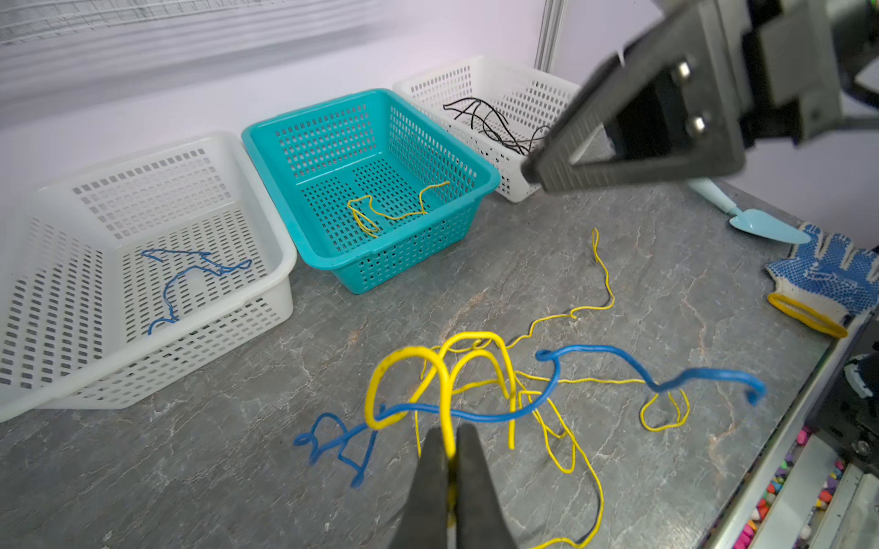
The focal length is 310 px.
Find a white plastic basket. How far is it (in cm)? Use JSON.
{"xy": [178, 197], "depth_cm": 48.7}
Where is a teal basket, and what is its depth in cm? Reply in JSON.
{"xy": [343, 149], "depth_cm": 58.5}
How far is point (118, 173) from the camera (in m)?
0.441
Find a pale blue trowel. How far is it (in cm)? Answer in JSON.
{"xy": [755, 222], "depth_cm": 48.2}
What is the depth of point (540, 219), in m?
0.508
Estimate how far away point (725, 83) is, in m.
0.117
